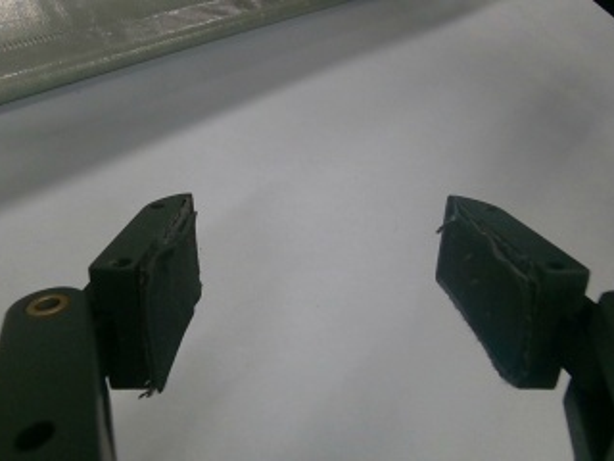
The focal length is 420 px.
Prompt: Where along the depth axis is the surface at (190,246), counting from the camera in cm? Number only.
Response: 9.6

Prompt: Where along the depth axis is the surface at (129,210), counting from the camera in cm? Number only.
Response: 17.1

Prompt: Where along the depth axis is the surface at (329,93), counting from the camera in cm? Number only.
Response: 24.9

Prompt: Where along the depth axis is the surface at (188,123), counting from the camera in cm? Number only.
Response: 20.2

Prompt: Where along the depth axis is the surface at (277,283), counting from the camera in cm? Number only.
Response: 18.0

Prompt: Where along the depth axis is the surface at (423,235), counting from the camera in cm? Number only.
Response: 22.3

